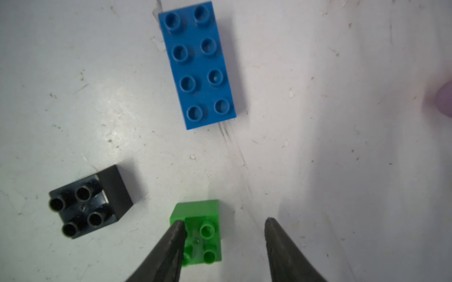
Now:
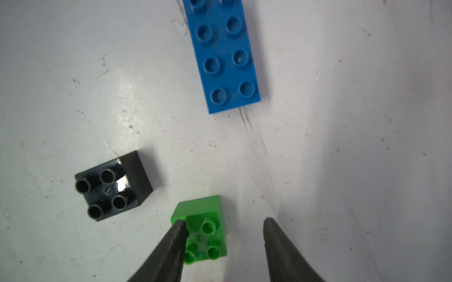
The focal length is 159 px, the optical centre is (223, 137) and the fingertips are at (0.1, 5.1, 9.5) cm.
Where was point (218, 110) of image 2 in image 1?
[195, 126]
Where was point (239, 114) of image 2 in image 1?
[218, 128]
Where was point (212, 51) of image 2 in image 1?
[188, 70]
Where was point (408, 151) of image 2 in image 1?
[376, 161]
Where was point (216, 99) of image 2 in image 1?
[193, 116]
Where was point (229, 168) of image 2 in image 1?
[209, 180]
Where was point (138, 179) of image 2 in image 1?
[116, 194]
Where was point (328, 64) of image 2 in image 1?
[302, 81]
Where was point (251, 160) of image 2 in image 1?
[231, 172]
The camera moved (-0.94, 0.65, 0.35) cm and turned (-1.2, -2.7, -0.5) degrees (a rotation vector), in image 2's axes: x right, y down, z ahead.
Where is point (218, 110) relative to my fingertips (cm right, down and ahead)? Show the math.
Match in image 1: (195, 126)
Lens distortion: small
With the camera's turn undone = (195, 126) rotated by (1.2, 2.7, 0.5) degrees = (203, 123)
Disparity in x = 203 - 218 = -15 px
Pixels from centre = 203 - 223 = -20 px
Depth = (focal length × move right - pixels from centre × move ahead) / disparity = (159 × (-0.94) - (-20) × 0.35) / (-15) = (-149.46 - (-7)) / (-15) = -142.46 / (-15) = 9.5 cm
Right of the camera = (x - centre x) × depth / focal length = (218 - 223) × 9.5 / 159 = -0.3 cm
Down from the camera = (y - centre y) × depth / focal length = (110 - 137) × 9.5 / 159 = -1.6 cm
Offset = (right, down, depth) - fingertips = (-0.3, -1.6, 9.5) - (0.1, 5.1, 9.5) = (-0.4, -6.7, 0.0) cm
Is that point where the fingertips would close? no
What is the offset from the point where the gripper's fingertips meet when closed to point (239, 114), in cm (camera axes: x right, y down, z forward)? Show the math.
Match in image 1: (218, 128)
Lens distortion: small
With the camera's turn undone = (218, 128) rotated by (1.2, 2.7, 0.5) degrees = (226, 125)
Disparity in x = 226 - 239 = -13 px
Pixels from centre = 226 - 223 = 3 px
Depth = (focal length × move right - pixels from centre × move ahead) / disparity = (159 × (-0.94) - 3 × 0.35) / (-13) = (-149.46 - 1.05) / (-13) = -150.51 / (-13) = 11.6 cm
Right of the camera = (x - centre x) × depth / focal length = (239 - 223) × 11.6 / 159 = 1.2 cm
Down from the camera = (y - centre y) × depth / focal length = (114 - 137) × 11.6 / 159 = -1.7 cm
Offset = (right, down, depth) - fingertips = (1.2, -1.7, 11.6) - (0.1, 5.1, 9.5) = (1.1, -6.8, 2.1) cm
Is that point where the fingertips would close? no
